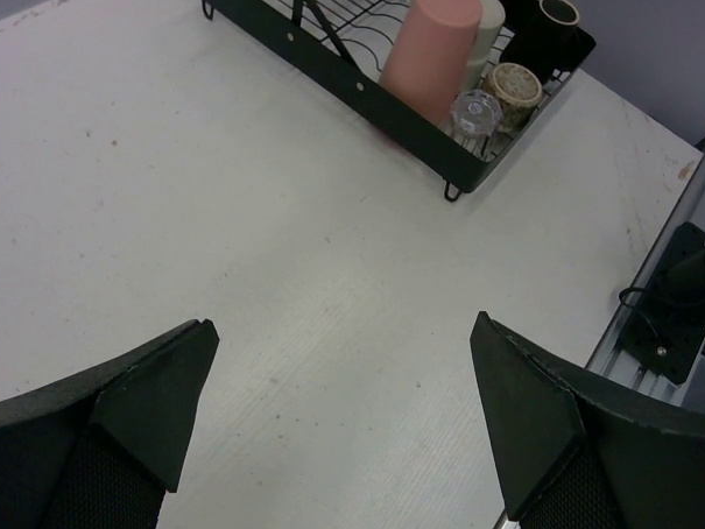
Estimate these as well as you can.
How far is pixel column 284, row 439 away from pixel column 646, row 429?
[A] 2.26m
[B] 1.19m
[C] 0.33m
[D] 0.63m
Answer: C
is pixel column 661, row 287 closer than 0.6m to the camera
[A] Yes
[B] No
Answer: A
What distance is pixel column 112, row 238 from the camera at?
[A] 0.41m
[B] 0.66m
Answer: A
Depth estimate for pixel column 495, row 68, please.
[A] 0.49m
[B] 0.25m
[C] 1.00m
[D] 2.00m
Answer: A
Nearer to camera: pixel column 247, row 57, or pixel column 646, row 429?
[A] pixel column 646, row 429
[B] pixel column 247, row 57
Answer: A
